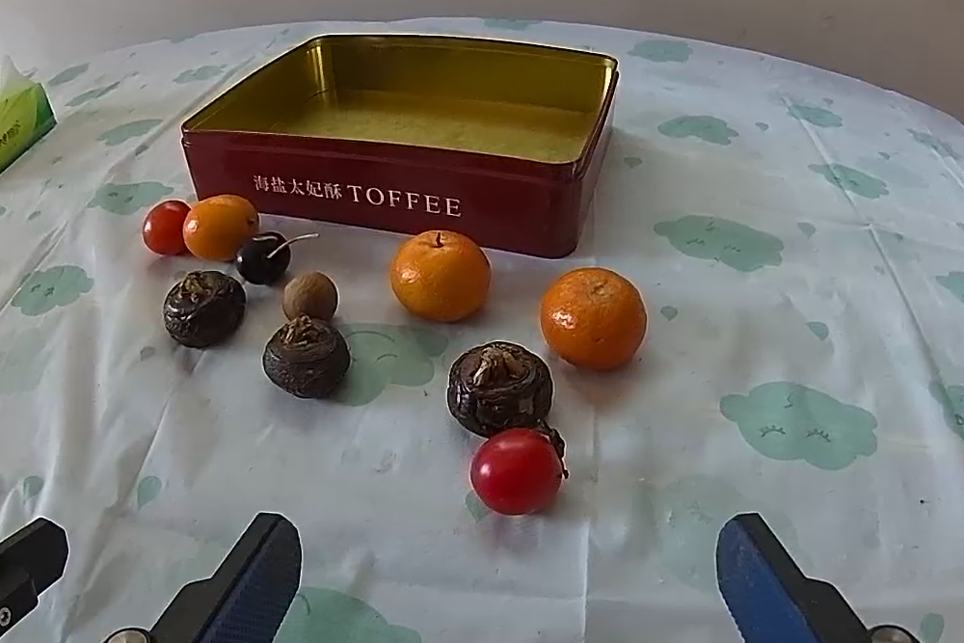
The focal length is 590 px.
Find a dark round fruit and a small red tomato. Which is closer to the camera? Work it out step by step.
Dark round fruit: at (203, 308), depth ≈ 22.8 cm
Small red tomato: at (514, 472), depth ≈ 18.1 cm
Depths: 18.1 < 22.8
Answer: small red tomato
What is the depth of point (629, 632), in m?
0.166
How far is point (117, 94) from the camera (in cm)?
47.8
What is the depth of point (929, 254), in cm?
31.5
